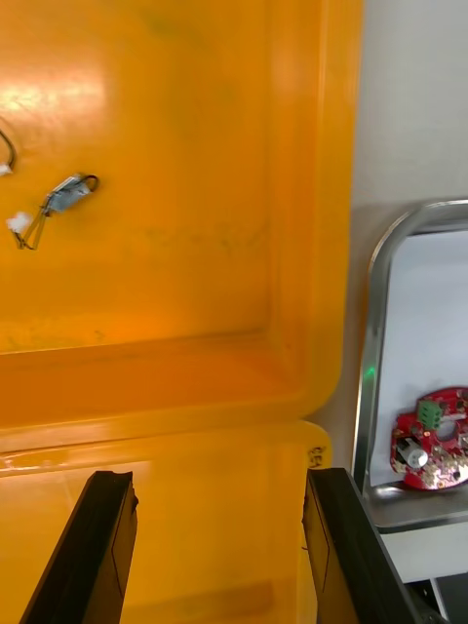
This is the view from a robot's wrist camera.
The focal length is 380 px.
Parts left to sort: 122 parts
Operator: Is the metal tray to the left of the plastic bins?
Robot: No, the metal tray is on the right.
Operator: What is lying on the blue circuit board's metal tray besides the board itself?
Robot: The circuit board in the metal tray is red, not blue, and nothing else is visible in the tray.
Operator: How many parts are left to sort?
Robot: 122 parts
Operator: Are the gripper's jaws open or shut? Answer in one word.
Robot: Open
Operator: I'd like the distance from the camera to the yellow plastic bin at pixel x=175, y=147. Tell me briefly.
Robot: Approximately 20.2cm.
